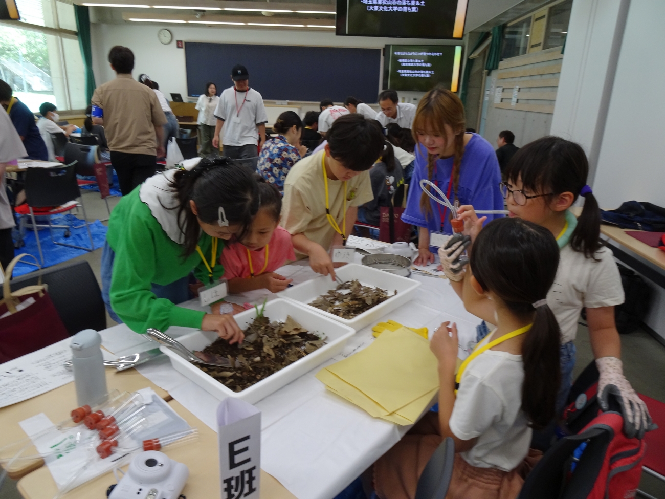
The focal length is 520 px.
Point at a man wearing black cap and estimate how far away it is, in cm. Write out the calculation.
Pixel: (240, 118)
Endpoints: (239, 64), (248, 165)
Size in pixels = √((248 - 239)² + (165 - 64)²) = 101 px
True size ≈ 97.3 cm
Depth = focal length × true size / size in pixels = 520 × 97.3 / 101 = 501.0 cm
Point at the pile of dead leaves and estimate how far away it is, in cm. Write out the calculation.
Pixel: (259, 352)
Endpoints: (203, 371), (316, 335)
Size in pixels = √((316 - 203)² + (371 - 335)²) = 119 px
True size ≈ 31.8 cm
Depth = focal length × true size / size in pixels = 520 × 31.8 / 119 = 139.0 cm
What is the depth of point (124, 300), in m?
1.36
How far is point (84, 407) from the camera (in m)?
1.16
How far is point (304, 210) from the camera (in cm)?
200.0
